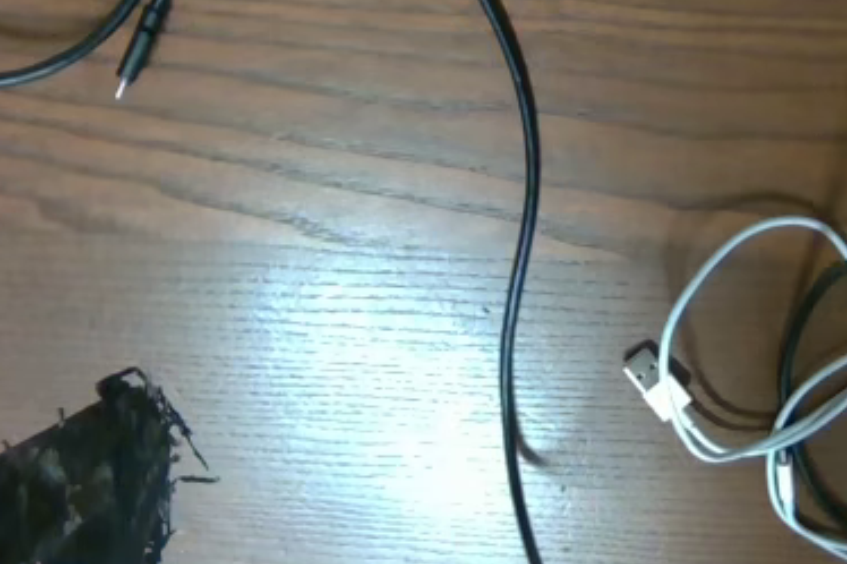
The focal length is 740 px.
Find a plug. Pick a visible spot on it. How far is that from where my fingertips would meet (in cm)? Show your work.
Where the fingertips would meet: pixel (514, 452), depth ≈ 9.5 cm
Plug: pixel (655, 381), depth ≈ 27.9 cm
Forward = object depth − fingertip depth = 27.9 − 9.5 = 18.4 cm
Right of the fingertips ≈ 5.3 cm
Down from the fingertips ≈ 4.1 cm
Total distance = √(forward² + right² + down²) = √(18.4² + 5.3² + 4.1²) = 19.6 cm
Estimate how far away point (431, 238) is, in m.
0.263
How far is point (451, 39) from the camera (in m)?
0.243
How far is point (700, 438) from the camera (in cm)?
28.0
